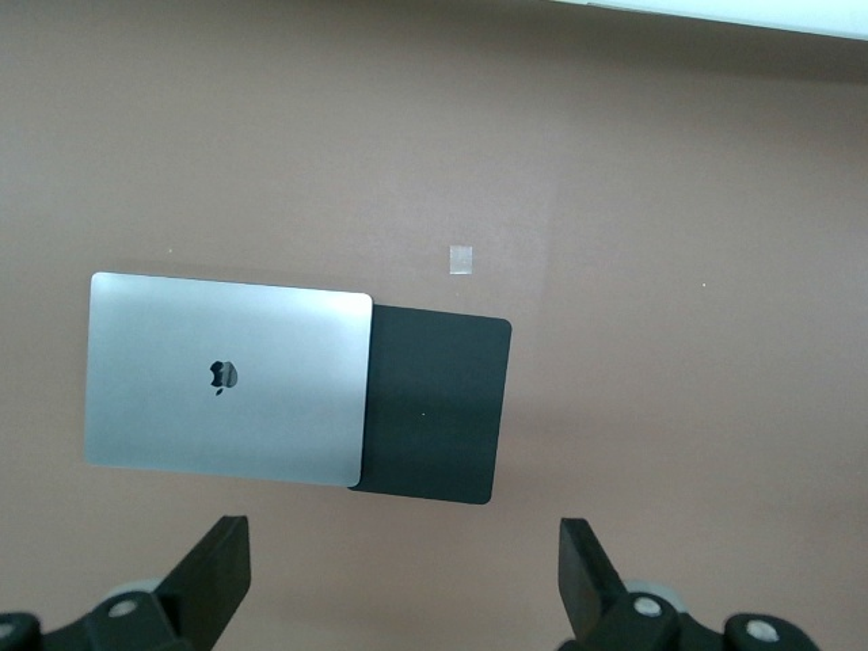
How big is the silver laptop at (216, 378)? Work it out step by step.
Real size ~ 30.1 cm
Edge pixels: (87, 367), (365, 391)
Apparent size = sqrt((365 - 87)**2 + (391 - 367)**2) = 279 px
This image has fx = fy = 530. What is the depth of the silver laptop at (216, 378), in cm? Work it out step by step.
Distance from the camera = focal length * real size / apparent size = 530 * 30.1 / 279 = 57.2 cm
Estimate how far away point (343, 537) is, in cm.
58.5
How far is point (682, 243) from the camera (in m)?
0.56
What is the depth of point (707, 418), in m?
0.57
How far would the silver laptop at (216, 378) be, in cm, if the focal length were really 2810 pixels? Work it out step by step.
Distance from the camera = focal length * real size / apparent size = 2810 * 30.1 / 279 = 303.2 cm
